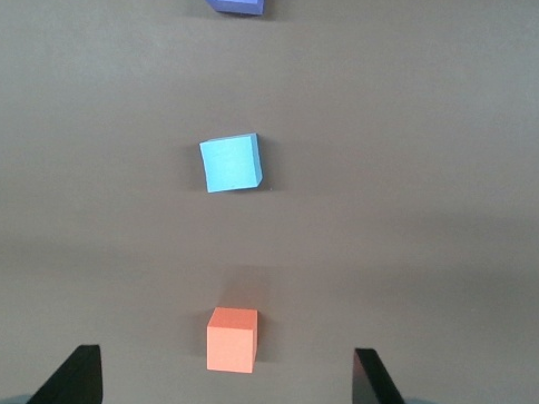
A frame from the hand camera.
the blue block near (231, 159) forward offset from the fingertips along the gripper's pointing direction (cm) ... 34.8
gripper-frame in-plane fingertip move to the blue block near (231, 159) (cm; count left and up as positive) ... +2.0, +6.8
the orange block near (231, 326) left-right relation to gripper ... left
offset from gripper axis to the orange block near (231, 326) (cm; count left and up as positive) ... +2.4, -15.1
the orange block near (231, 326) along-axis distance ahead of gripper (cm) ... 38.7
